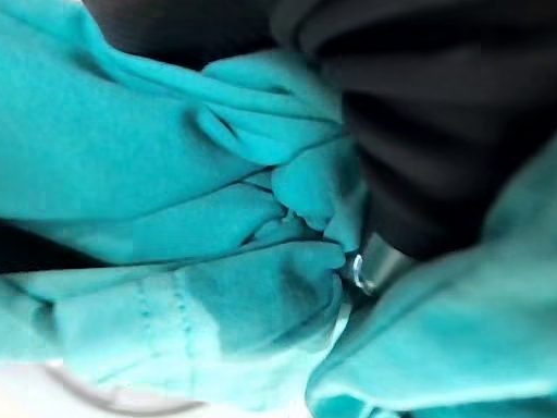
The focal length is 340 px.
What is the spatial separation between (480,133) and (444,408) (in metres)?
0.056

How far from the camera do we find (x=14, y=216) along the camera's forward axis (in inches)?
3.65

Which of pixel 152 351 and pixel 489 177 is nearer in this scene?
pixel 489 177

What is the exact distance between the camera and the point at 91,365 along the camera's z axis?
0.096 metres

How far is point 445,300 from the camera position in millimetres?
67

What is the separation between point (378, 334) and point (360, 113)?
4.8 cm

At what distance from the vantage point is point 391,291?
8.0 centimetres

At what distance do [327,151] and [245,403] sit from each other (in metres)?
0.096

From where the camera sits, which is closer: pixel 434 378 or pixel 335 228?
pixel 434 378

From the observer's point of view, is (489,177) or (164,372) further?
(164,372)

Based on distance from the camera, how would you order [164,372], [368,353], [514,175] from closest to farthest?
[514,175]
[368,353]
[164,372]

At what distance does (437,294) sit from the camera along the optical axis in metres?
0.068

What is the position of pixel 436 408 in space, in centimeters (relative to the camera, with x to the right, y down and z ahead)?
(3.4, 4.3, 7.1)

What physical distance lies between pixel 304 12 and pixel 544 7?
4.2 cm

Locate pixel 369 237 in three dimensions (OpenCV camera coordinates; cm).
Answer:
(2.3, 0.7, 8.6)

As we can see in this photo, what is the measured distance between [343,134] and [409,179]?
2.4cm

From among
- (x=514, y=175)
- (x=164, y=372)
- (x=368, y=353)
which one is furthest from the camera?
(x=164, y=372)

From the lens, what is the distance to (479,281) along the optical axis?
63 millimetres

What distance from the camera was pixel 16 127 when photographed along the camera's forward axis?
9.1 centimetres

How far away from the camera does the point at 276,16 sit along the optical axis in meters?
0.077

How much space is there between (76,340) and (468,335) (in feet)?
0.300

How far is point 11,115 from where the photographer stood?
0.299 feet

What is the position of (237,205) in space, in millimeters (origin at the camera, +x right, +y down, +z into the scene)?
(-11, -1, 88)
